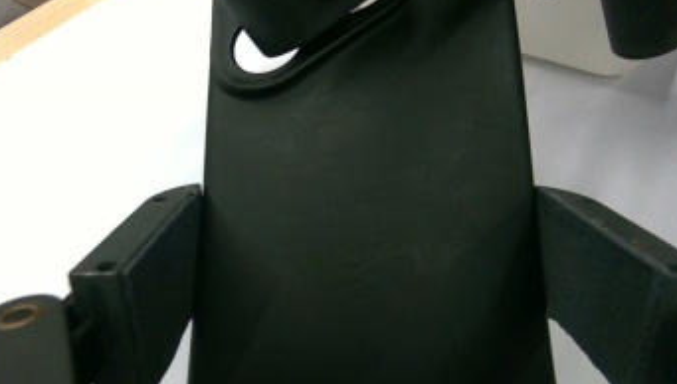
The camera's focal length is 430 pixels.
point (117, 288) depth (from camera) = 6.4 centimetres.
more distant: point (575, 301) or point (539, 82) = Point (539, 82).
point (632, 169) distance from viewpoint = 21.9 centimetres.
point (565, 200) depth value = 8.4 centimetres.
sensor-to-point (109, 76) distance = 29.5 centimetres.
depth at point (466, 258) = 8.8 centimetres.
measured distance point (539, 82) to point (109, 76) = 28.7 centimetres.
